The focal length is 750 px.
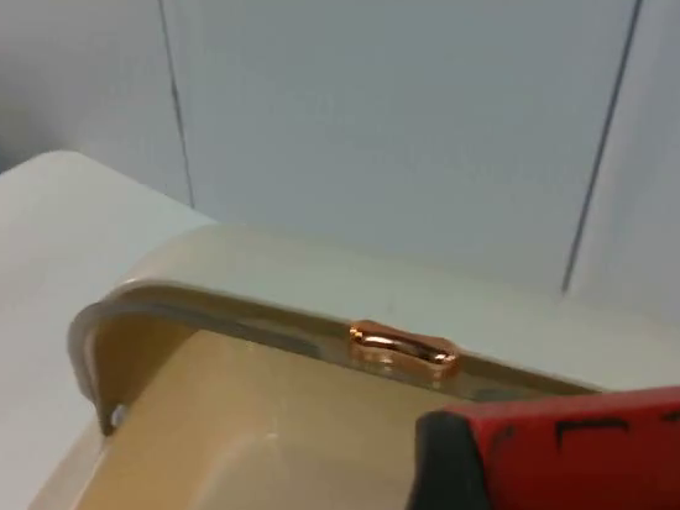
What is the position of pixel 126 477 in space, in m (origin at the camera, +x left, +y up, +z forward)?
(0.122, -0.127, 0.432)

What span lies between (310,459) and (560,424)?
47.5 centimetres

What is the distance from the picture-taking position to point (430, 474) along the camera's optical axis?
0.094 metres

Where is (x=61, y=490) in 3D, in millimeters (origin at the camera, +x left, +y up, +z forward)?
(145, -123, 394)

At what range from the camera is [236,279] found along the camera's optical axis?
0.340m

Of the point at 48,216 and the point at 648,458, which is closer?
the point at 648,458

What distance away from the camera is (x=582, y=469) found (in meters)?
0.104

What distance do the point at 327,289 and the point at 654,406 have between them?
239 millimetres

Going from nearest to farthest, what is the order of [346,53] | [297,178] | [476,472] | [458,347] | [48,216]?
[476,472] < [458,347] < [346,53] < [297,178] < [48,216]

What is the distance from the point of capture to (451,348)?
0.308 meters

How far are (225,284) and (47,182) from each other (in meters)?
0.602

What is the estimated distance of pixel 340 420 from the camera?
53.8 cm

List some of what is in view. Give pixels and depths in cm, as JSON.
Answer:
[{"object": "red block", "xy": [605, 459], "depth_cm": 10.4}]

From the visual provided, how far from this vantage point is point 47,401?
1.997 feet

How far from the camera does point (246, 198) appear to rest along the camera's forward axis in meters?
0.747

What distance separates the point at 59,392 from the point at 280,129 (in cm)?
28.7

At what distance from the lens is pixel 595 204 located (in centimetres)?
51.4

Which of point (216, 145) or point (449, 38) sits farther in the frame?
point (216, 145)
